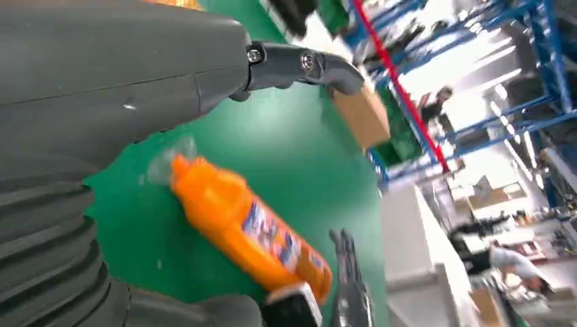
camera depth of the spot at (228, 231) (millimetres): 307
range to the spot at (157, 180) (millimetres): 316
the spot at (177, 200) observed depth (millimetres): 327
